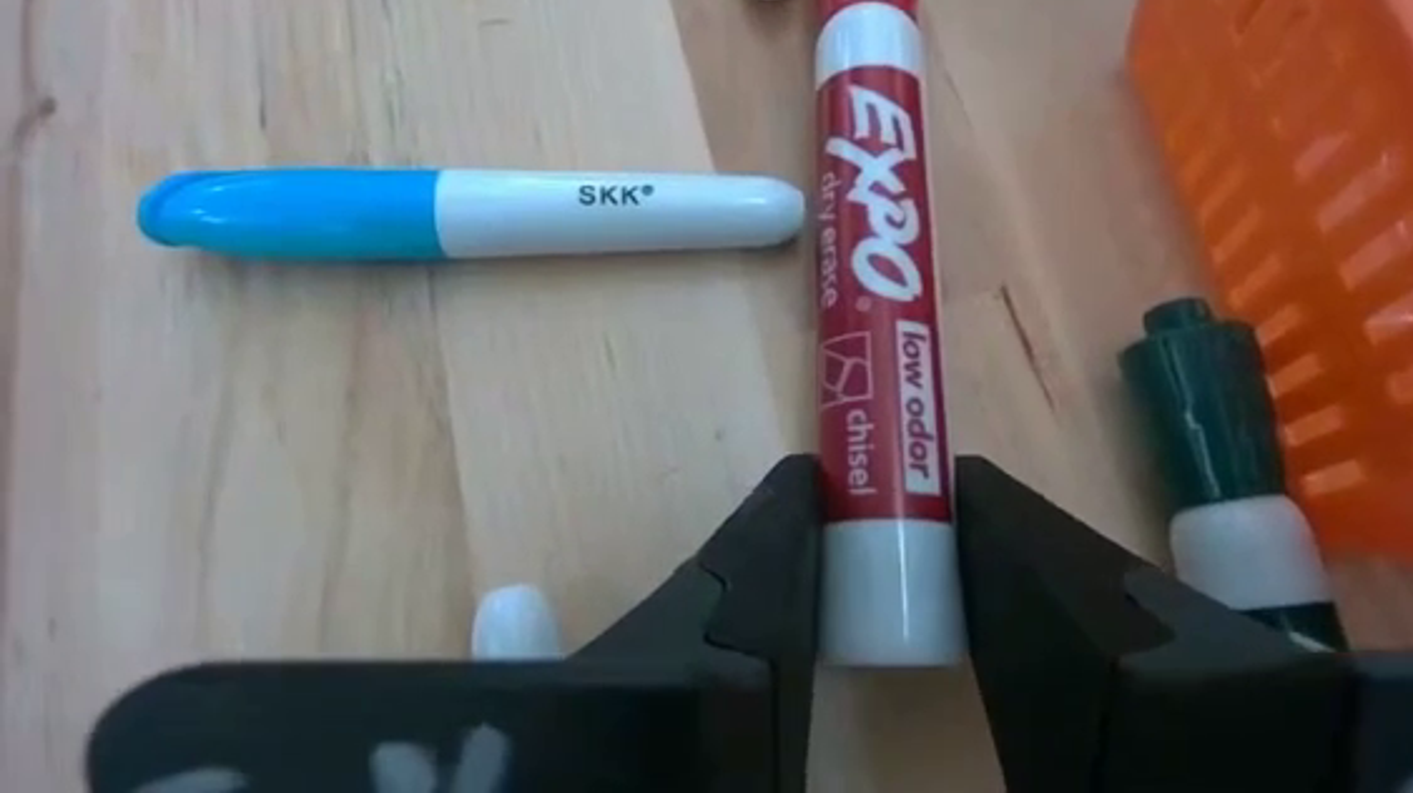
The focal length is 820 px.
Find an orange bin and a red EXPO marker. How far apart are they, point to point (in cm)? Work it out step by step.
Orange bin: pixel (1406, 217), depth ~ 8.0 cm
Red EXPO marker: pixel (864, 267), depth ~ 10.4 cm
Offset across the image ~ 5.2 cm
Depth offset = 10.4 - 8.0 = 2.4 cm
Distance = sqrt(offset across the image**2 + depth offset**2) = sqrt(5.2**2 + 2.4**2) = 5.7 cm
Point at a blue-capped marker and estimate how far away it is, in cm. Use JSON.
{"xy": [465, 209], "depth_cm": 10.8}
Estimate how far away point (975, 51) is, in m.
0.14
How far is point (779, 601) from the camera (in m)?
0.07
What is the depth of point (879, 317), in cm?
10.2
